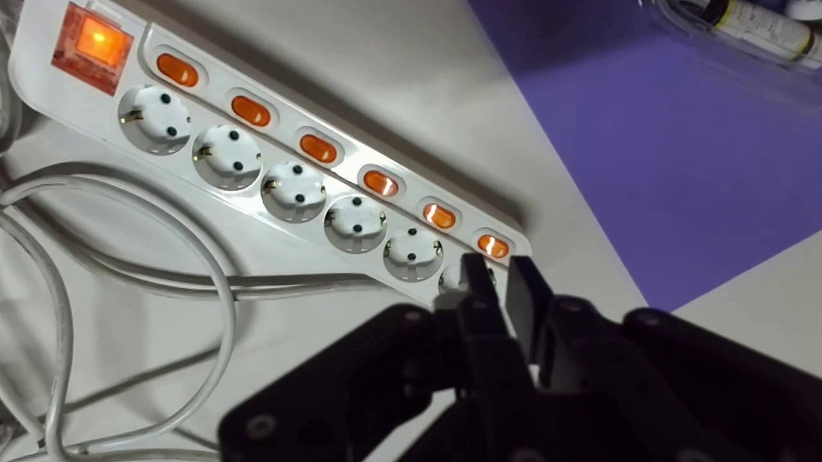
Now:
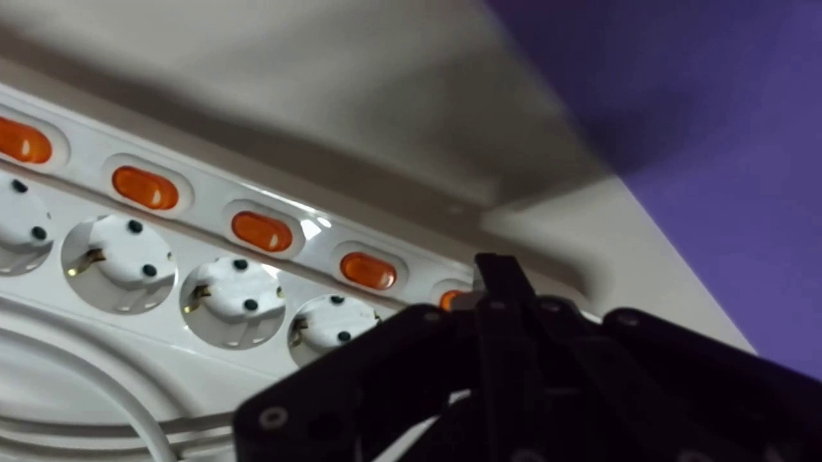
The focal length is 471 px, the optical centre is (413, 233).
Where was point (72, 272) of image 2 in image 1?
[195, 158]
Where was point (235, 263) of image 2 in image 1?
[293, 169]
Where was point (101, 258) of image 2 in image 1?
[209, 153]
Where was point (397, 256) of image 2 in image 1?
[400, 177]
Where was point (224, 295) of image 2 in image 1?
[283, 189]
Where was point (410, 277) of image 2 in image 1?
[406, 191]
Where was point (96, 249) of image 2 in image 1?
[206, 147]
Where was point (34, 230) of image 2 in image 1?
[169, 129]
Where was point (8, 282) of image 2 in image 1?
[157, 159]
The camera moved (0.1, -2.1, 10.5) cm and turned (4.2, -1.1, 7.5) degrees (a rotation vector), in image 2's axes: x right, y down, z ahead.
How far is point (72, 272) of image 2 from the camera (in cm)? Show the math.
Match in image 1: (195, 158)
Lens distortion: small
Corrected for the turn = (195, 158) rotated by (-4.2, 1.1, -7.5) degrees = (202, 221)
Disparity in x = 202 - 72 = 130 px
Pixels from centre = 202 - 413 = -211 px
Depth = (focal length * move right - pixels from centre * move ahead) / disparity = (471 * 0.1 - (-211) * 10.5) / 130 = (47.1 - (-2215.5)) / 130 = 2262.6 / 130 = 17.4 cm
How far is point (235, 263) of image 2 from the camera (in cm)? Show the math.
Match in image 1: (293, 169)
Lens distortion: small
Corrected for the turn = (293, 169) rotated by (-4.2, 1.1, -7.5) degrees = (298, 219)
Disparity in x = 298 - 235 = 63 px
Pixels from centre = 298 - 413 = -115 px
Depth = (focal length * move right - pixels from centre * move ahead) / disparity = (471 * 0.1 - (-115) * 10.5) / 63 = (47.1 - (-1207.5)) / 63 = 1254.6 / 63 = 19.9 cm
